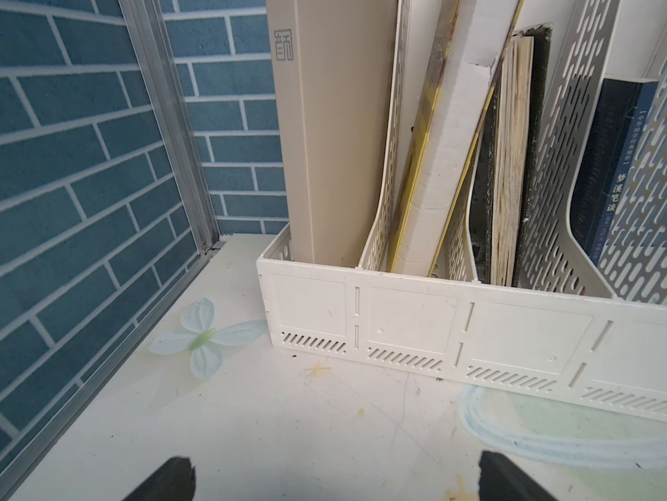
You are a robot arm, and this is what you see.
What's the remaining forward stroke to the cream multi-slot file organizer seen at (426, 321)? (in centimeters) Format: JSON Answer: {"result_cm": 13.0}
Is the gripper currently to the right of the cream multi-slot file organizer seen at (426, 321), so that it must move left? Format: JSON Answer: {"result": false}
